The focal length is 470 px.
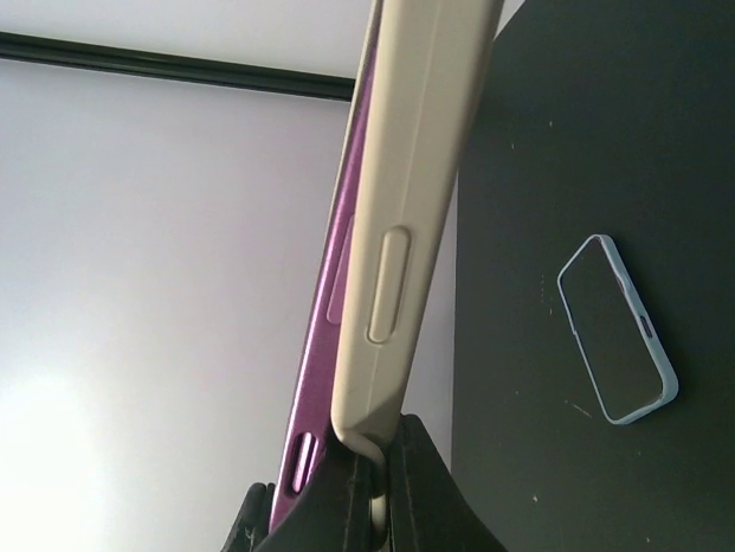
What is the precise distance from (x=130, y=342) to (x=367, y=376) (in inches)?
29.50

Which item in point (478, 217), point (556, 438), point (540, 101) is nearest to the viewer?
point (556, 438)

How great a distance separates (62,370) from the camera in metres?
0.705

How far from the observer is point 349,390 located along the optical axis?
0.078m

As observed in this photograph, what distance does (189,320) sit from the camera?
736 millimetres

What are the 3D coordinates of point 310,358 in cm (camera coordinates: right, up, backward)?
(-1.1, -1.7, -9.3)

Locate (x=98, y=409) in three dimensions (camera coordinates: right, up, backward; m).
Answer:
(-0.415, -0.206, -0.706)

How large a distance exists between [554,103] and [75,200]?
0.714 m

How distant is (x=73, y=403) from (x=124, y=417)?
79mm

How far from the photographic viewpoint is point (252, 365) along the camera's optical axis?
2.427ft

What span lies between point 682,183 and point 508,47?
0.380 meters

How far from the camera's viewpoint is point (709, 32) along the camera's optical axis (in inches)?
12.56

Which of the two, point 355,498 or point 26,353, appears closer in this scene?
point 355,498

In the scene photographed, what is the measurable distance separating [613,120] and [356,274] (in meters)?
0.427

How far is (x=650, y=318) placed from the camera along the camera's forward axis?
35.3cm

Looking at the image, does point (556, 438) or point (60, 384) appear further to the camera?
point (60, 384)

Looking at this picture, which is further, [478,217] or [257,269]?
[257,269]

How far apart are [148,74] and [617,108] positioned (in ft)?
2.321

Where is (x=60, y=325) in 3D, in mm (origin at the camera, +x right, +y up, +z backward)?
(-477, -77, -712)

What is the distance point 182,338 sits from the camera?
73.2 centimetres

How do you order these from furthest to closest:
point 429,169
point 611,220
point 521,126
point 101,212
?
1. point 101,212
2. point 521,126
3. point 611,220
4. point 429,169

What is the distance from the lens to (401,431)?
86mm

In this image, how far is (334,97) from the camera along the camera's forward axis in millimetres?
799
